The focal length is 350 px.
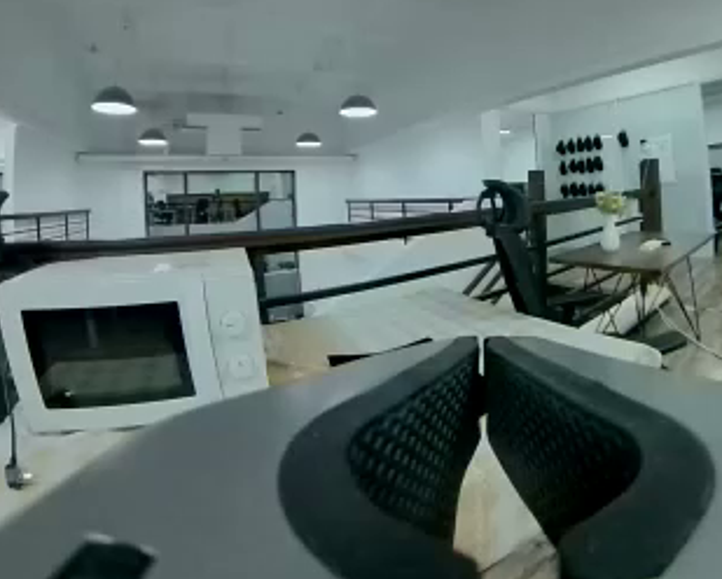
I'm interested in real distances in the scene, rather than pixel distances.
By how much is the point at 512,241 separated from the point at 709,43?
8.570 feet

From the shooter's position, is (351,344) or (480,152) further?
(480,152)

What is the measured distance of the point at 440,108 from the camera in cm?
393.4

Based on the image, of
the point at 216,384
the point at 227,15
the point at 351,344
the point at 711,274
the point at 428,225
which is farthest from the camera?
the point at 227,15

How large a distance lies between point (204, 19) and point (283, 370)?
4271mm

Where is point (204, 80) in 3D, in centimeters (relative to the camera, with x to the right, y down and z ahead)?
(-252.5, -286.0, 471.4)

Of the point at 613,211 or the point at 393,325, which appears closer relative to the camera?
the point at 393,325

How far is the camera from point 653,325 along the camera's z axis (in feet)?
6.797

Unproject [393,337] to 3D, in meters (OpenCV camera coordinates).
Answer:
(0.081, 0.124, 0.947)

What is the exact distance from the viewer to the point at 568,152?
13.367 feet

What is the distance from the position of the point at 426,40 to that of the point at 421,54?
0.234 m

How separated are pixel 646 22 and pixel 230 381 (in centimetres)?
348.0

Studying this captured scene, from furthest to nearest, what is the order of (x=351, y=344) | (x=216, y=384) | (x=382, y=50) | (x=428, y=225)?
1. (x=382, y=50)
2. (x=428, y=225)
3. (x=351, y=344)
4. (x=216, y=384)

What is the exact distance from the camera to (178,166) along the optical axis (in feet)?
20.272

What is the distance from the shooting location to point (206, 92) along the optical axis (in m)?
5.105

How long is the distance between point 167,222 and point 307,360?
6.754 metres

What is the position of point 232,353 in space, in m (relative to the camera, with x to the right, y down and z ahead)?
(-0.213, 0.111, 0.629)

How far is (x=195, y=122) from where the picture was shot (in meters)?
5.540

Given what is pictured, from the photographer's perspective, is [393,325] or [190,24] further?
[190,24]

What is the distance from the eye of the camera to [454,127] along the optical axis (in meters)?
4.317

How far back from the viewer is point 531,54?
2693 millimetres

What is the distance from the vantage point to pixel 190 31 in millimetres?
3478

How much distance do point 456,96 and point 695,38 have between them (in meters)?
2.743
